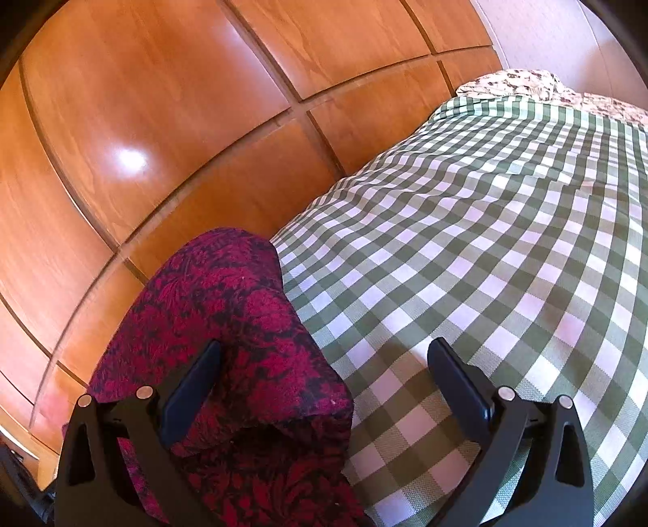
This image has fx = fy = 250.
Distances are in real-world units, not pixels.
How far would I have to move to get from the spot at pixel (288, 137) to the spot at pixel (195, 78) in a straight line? approx. 22.2 cm
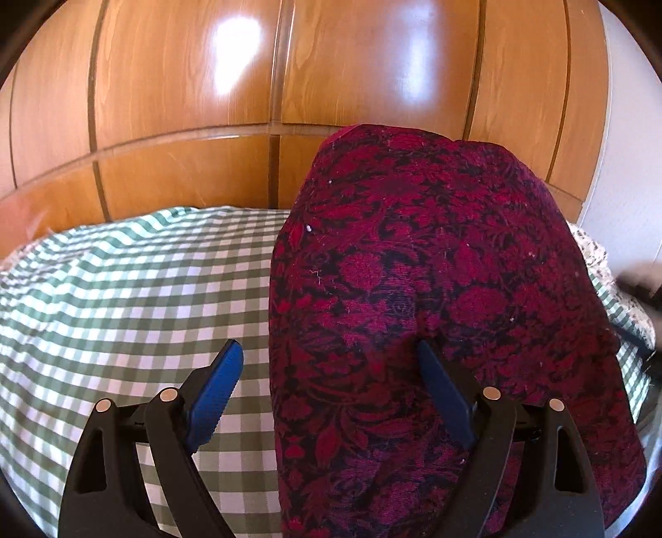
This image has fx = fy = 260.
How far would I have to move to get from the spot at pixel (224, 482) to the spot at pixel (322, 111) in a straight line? approx. 52.4 cm
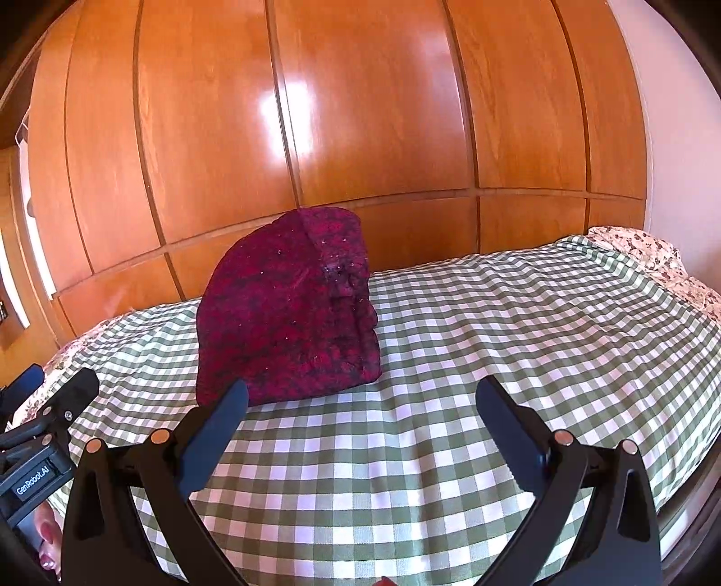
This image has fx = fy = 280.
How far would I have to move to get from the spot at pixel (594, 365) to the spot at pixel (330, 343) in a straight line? approx. 31.9 cm
